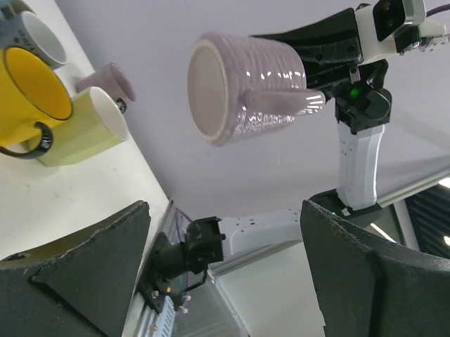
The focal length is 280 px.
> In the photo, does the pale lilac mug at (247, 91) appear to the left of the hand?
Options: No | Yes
No
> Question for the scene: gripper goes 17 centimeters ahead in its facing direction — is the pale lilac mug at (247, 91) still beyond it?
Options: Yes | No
No
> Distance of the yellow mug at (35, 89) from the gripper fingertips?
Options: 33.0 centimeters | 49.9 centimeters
33.0 centimeters
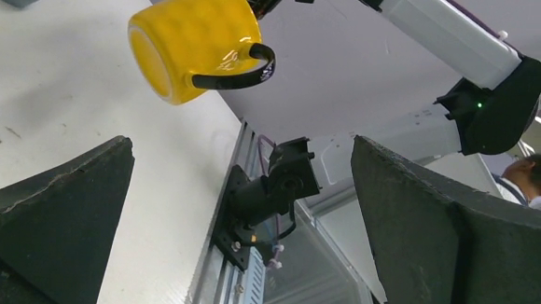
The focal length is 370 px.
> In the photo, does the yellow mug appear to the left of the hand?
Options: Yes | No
Yes
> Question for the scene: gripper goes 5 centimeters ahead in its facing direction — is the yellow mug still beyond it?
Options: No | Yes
Yes
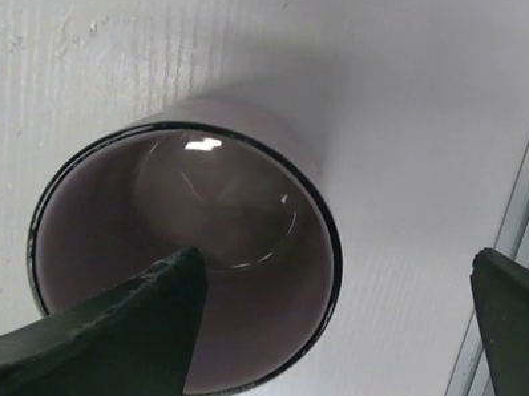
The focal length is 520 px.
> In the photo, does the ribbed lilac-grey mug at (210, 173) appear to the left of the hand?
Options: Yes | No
Yes
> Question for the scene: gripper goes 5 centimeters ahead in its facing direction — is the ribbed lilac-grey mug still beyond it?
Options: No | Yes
Yes
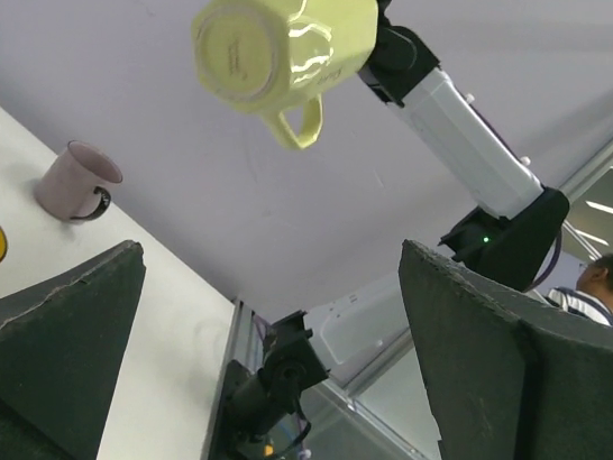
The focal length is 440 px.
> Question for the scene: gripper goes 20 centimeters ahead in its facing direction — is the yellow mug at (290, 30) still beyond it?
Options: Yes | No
No
